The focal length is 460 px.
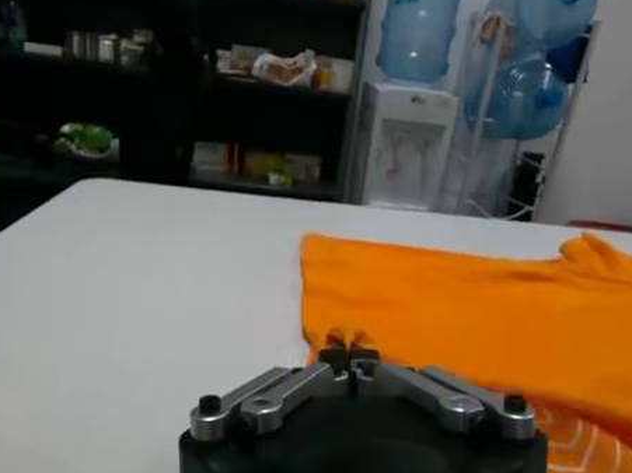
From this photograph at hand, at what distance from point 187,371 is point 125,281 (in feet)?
0.440

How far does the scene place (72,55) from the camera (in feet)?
5.275

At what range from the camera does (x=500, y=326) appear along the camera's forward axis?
0.397 m

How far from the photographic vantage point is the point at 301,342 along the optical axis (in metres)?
0.351

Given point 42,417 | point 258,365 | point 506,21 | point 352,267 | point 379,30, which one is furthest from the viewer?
point 379,30

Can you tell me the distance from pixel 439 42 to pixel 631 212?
1.400 metres

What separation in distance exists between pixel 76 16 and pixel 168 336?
6.061 feet

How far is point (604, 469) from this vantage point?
254 millimetres

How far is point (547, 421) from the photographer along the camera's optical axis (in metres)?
0.288

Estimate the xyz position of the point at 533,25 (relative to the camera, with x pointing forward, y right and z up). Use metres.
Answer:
(1.507, 0.717, 0.695)

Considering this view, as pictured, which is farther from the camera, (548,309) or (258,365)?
(548,309)

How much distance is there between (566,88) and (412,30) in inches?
22.17

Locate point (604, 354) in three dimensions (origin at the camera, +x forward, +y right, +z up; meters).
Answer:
(0.373, 0.240, -0.098)

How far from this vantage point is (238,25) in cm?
178.9

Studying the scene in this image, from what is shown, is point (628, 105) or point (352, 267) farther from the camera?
point (628, 105)

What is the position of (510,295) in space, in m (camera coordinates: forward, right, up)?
(0.453, 0.194, -0.059)

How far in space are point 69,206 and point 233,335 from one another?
0.314m

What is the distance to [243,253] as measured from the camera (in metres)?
0.478

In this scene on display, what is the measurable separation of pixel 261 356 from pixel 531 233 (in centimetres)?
47.2

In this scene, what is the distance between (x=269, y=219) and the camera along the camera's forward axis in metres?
0.574

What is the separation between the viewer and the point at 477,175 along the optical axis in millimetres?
2122

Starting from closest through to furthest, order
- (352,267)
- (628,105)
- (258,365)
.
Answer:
1. (258,365)
2. (352,267)
3. (628,105)
